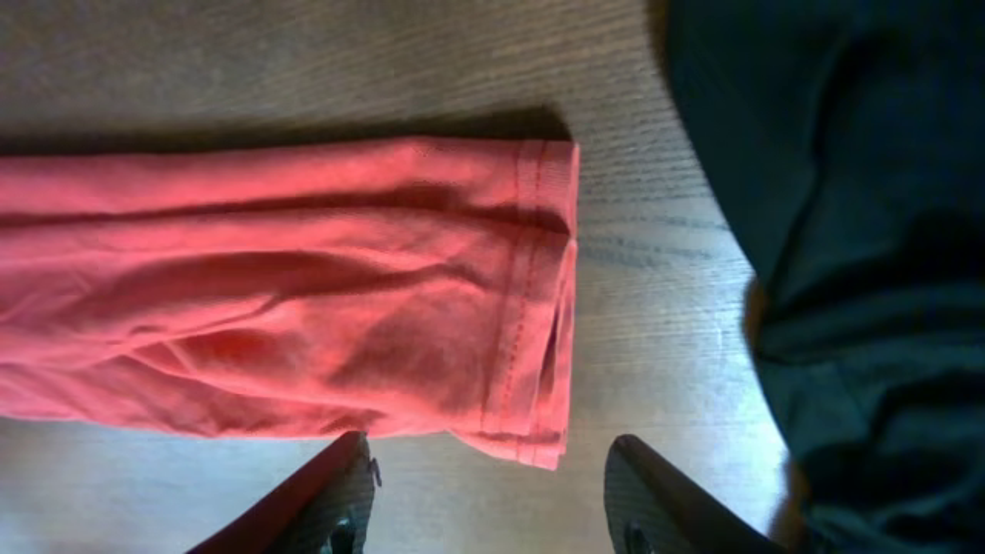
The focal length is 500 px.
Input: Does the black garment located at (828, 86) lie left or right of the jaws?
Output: right
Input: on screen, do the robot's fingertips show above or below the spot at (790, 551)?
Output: Above
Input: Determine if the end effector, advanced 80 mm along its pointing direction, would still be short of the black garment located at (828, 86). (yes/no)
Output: No
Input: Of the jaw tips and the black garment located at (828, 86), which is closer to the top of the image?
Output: The black garment located at (828, 86)
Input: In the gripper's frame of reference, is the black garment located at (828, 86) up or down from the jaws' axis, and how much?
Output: 63 mm up
